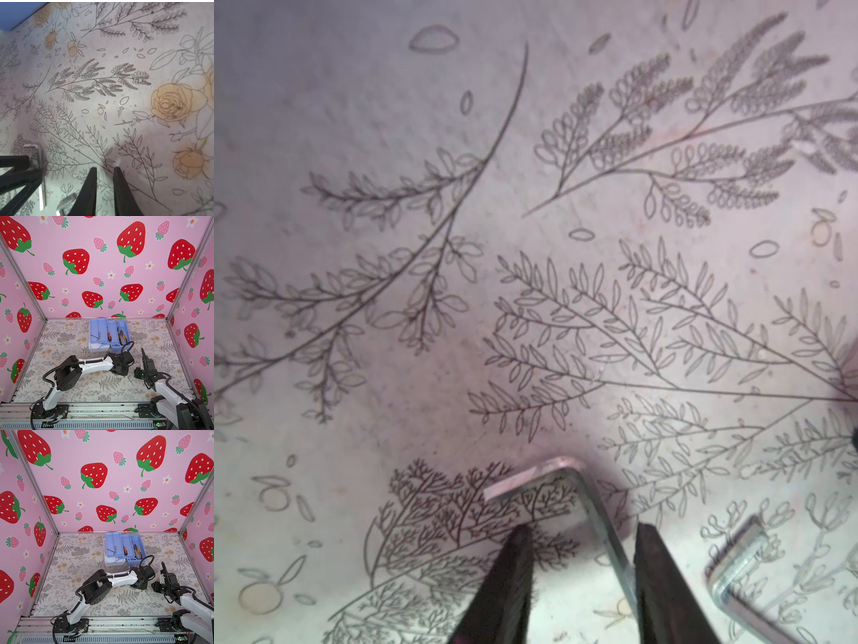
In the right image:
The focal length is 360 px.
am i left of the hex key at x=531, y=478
No
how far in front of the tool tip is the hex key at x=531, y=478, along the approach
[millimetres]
7
